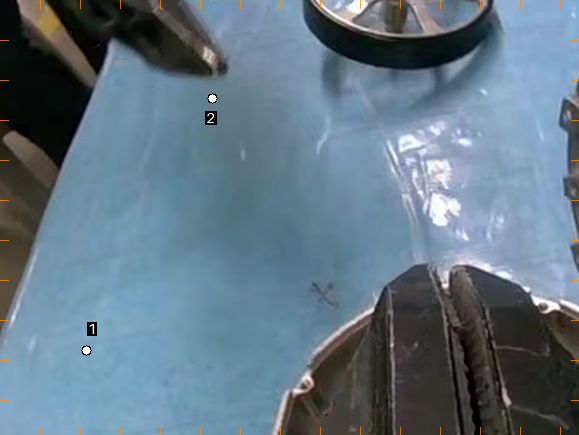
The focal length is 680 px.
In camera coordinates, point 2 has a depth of 13.3 inches.
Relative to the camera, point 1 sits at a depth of 10.1 inches.
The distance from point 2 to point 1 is 5.5 inches.
